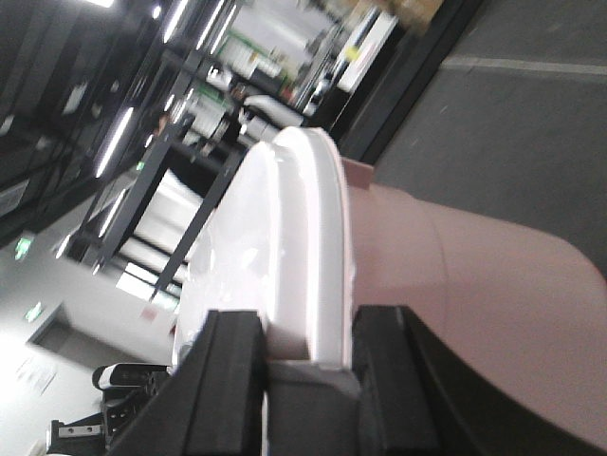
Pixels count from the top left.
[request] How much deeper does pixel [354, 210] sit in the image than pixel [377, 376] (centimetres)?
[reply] Roughly 14.3 cm.
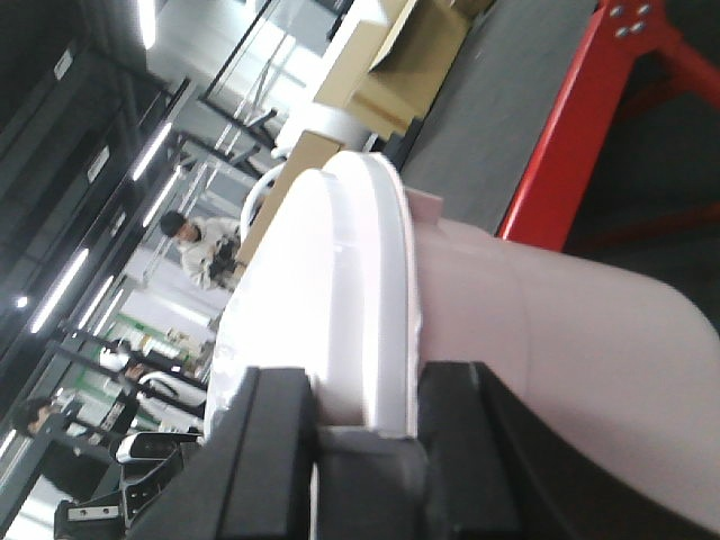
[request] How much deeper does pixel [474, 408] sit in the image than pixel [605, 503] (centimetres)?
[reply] Roughly 2.2 cm.
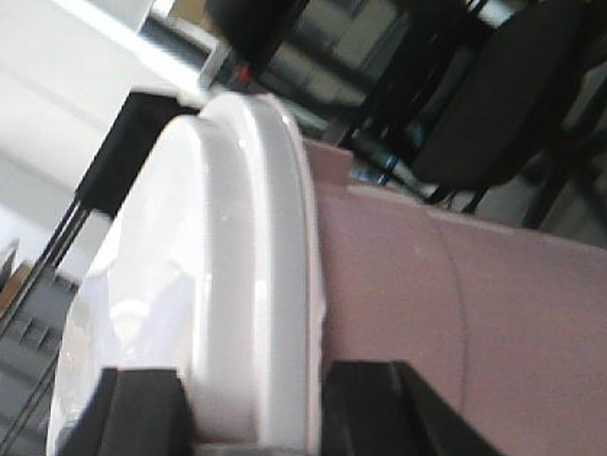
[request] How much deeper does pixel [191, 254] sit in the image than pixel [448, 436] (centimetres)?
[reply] Roughly 5.1 cm.
